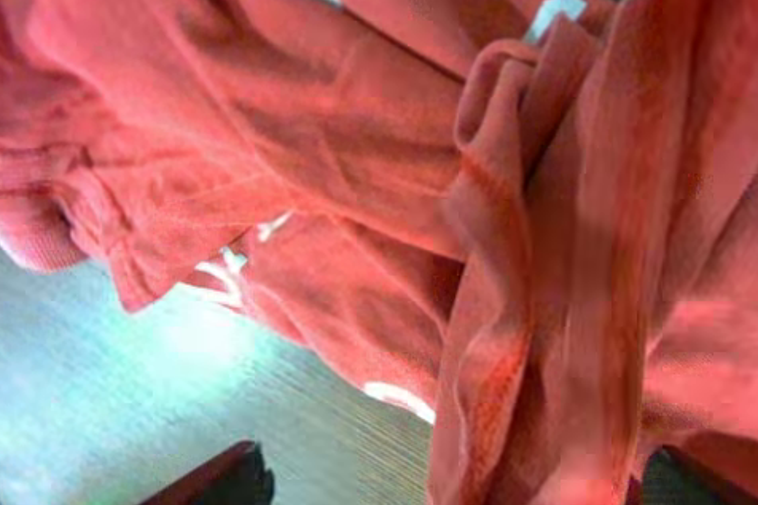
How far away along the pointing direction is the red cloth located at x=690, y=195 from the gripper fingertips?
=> 0.035 meters.
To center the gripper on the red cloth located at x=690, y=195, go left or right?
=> Right.
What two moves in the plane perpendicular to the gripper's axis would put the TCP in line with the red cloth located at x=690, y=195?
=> Right: 0.050 meters, up: 0.042 meters.
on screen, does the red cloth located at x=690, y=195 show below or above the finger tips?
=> Above.
